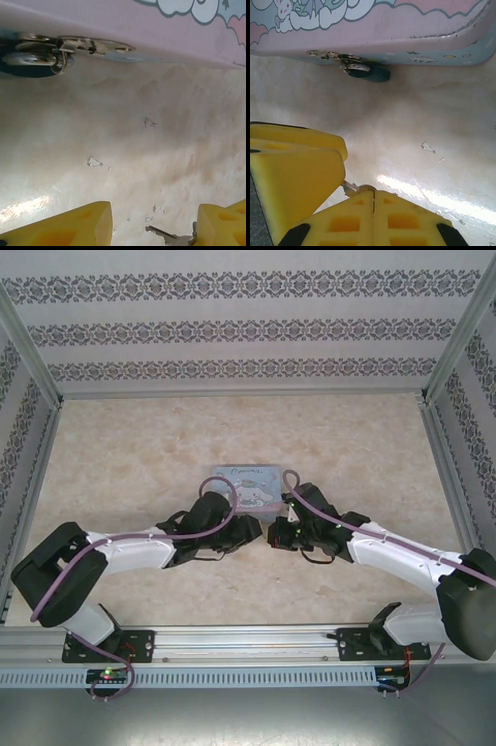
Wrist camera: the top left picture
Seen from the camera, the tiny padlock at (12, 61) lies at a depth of 85 mm.
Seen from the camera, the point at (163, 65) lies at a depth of 189 mm.
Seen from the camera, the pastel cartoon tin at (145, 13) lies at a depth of 63 mm.
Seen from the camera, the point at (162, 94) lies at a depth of 193 mm.
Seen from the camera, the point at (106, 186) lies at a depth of 166 mm.
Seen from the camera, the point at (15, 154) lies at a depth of 124 mm.
